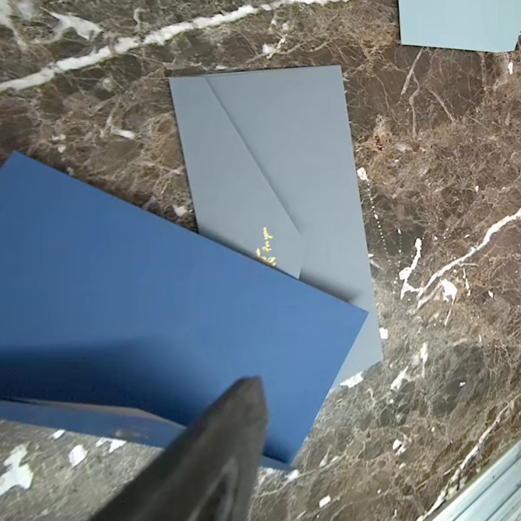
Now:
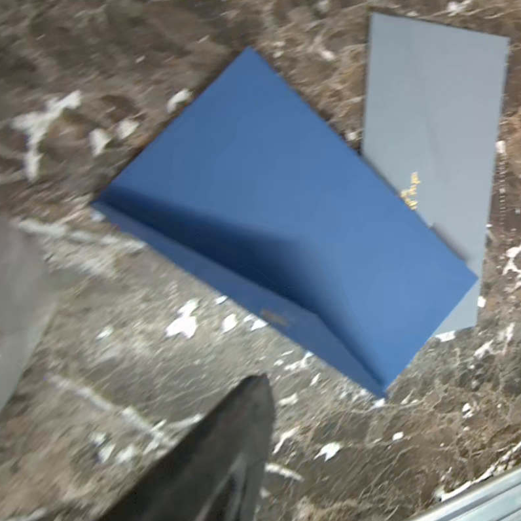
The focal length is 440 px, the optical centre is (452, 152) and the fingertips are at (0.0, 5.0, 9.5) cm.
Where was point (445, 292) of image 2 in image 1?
[335, 337]
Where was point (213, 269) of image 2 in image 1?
[33, 408]
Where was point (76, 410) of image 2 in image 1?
out of view
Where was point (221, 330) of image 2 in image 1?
[69, 466]
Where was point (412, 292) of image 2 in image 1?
[296, 350]
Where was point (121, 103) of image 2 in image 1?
out of view
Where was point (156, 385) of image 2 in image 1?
out of view
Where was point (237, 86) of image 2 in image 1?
[13, 196]
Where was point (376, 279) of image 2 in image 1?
[248, 351]
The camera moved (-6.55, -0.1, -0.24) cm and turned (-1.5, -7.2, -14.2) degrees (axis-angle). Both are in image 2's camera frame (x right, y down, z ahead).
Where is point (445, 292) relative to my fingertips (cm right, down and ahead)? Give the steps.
In image 1: (335, 337)
Lens distortion: small
With the camera's turn undone = (335, 337) rotated by (1.5, 7.2, 14.2) degrees = (355, 292)
Parallax in x = 355 − 445 = -90 px
Pixels from centre = 355 − 452 = -97 px
Depth = (focal length × move right − pixels from centre × move ahead) / parallax = (440 × (-6.55) − (-97) × (-0.24)) / (-90) = (-2882 − 23.28) / (-90) = -2905.28 / (-90) = 32.3 cm
Right of the camera ≈ -0.5 cm
Down from the camera ≈ 9.6 cm
Offset = (right, down, depth) − fingertips = (-0.5, 9.6, 32.3) − (0.0, 5.0, 9.5) = (-0.5, 4.6, 22.8) cm
Between the fingers? no
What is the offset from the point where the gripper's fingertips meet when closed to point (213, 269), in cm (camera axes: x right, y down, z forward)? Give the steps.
In image 1: (33, 408)
Lens distortion: small
With the camera's turn undone = (33, 408) rotated by (1.5, 7.2, 14.2) degrees = (90, 276)
Parallax in x = 90 − 213 = -123 px
Pixels from centre = 90 − 452 = -362 px
Depth = (focal length × move right − pixels from centre × move ahead) / parallax = (440 × (-6.55) − (-362) × (-0.24)) / (-123) = (-2882 − 86.88) / (-123) = -2968.88 / (-123) = 24.1 cm
Right of the camera ≈ -13.1 cm
Down from the camera ≈ 6.0 cm
Offset = (right, down, depth) − fingertips = (-13.1, 6.0, 24.1) − (0.0, 5.0, 9.5) = (-13.1, 1.0, 14.6) cm
Between the fingers? no
